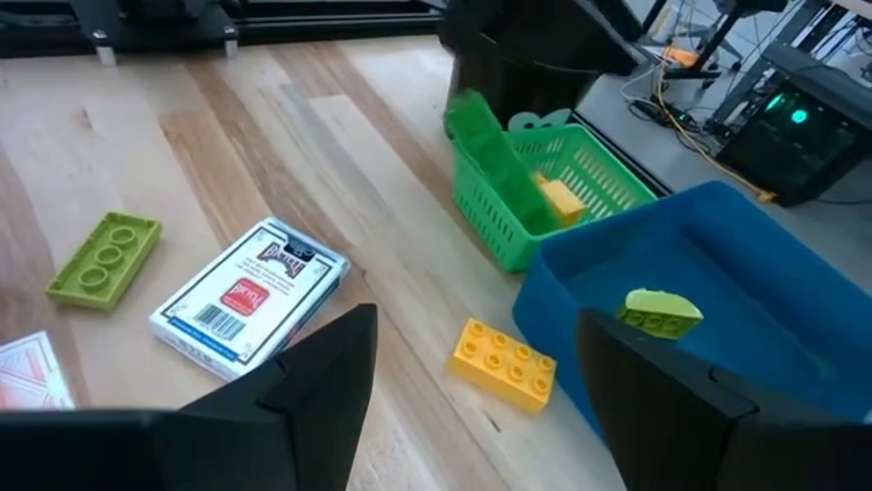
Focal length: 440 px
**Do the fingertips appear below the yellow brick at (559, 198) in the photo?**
yes

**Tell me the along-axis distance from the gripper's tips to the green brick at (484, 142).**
253 millimeters

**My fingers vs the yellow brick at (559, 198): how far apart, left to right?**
right by 94 millimeters

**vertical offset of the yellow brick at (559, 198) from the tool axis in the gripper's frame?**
down by 38 millimeters

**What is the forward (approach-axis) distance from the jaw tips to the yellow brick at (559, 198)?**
273 millimeters

